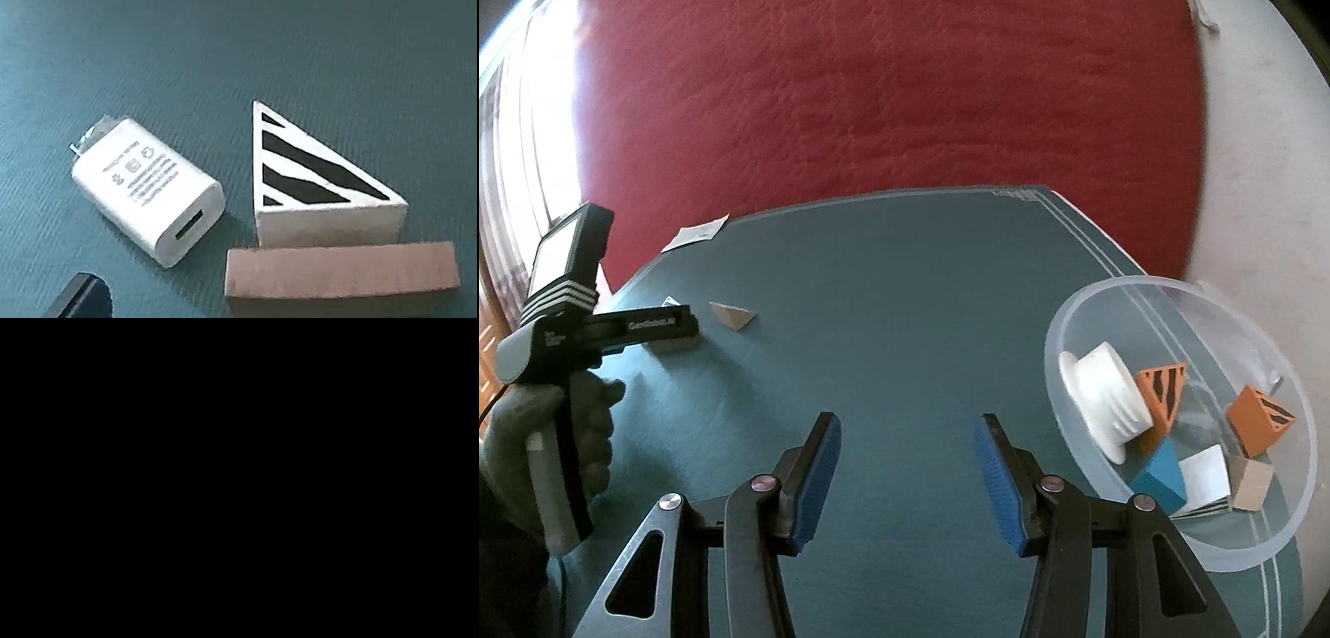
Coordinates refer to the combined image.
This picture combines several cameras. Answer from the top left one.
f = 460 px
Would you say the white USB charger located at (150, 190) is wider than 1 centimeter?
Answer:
Yep
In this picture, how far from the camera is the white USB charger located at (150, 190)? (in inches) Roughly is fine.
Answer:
Roughly 5 inches
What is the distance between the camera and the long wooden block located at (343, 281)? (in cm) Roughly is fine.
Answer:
Roughly 11 centimeters
